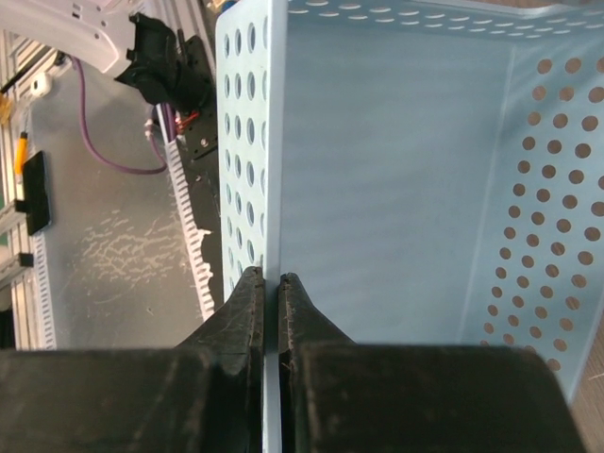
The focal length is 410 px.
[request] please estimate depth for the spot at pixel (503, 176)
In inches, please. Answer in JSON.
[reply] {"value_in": 10.5}
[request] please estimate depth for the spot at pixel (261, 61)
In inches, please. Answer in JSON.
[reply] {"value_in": 4.8}
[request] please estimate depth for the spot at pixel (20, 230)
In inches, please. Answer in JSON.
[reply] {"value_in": 31.3}
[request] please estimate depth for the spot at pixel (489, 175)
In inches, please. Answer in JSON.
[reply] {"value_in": 10.7}
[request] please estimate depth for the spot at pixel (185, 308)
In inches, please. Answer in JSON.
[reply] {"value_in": 22.5}
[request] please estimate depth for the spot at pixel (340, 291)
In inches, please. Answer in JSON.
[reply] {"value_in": 9.7}
